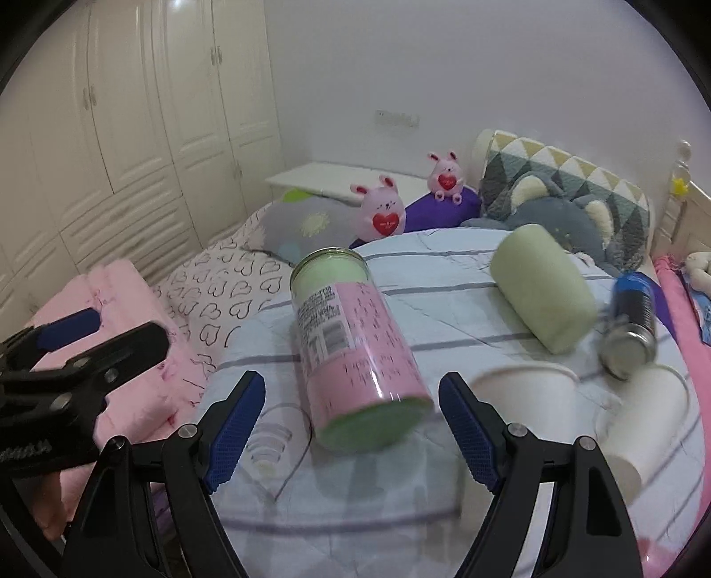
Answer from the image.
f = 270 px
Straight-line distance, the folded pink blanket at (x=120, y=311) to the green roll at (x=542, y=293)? 38.9 inches
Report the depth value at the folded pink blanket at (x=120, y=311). 25.0 inches
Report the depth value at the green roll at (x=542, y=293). 7.4 inches
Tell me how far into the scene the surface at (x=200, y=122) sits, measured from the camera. 46.4 inches
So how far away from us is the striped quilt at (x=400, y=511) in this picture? 4.9 inches
